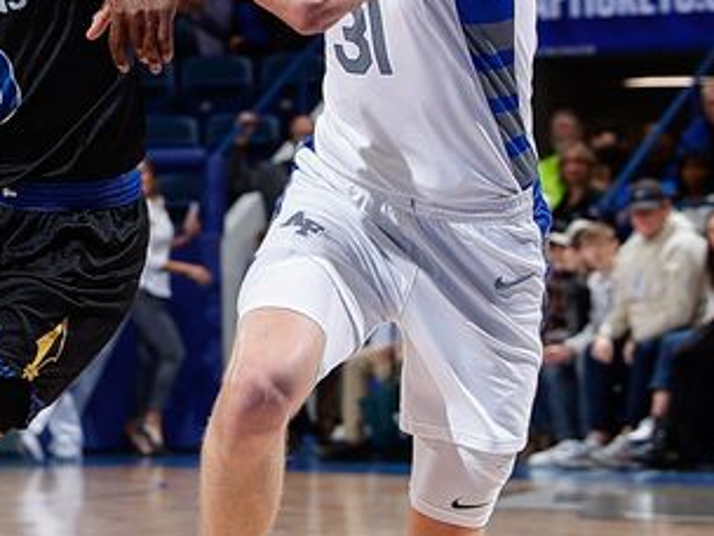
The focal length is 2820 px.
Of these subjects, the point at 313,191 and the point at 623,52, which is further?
the point at 623,52

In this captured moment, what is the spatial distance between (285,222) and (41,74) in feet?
1.98

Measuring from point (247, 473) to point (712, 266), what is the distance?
425 inches

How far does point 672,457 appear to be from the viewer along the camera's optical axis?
51.6ft

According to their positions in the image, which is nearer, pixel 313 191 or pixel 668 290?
pixel 313 191

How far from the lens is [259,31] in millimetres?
21541

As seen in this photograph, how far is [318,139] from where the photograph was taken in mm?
5954

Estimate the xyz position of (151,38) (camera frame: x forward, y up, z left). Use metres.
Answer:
(5.29, 0.43, 0.39)

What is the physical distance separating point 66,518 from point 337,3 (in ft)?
26.6

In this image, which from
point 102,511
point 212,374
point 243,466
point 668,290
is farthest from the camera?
point 212,374

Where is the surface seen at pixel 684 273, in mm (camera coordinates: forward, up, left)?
(15856, -31, -1815)

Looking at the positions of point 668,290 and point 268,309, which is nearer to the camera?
point 268,309

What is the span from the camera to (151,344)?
18.4 metres

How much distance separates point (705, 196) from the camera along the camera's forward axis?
56.4ft

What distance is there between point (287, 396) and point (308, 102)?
1511 cm

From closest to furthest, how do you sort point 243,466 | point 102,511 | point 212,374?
1. point 243,466
2. point 102,511
3. point 212,374

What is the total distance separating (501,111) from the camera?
226 inches

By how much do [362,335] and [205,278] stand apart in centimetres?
1287

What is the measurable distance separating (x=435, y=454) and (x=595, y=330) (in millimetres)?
10745

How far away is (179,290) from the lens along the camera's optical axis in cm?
1871

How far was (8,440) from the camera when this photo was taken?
18574 mm

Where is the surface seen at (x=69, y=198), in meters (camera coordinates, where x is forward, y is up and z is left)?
(5.90, 0.14, 0.60)

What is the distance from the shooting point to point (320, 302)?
558cm
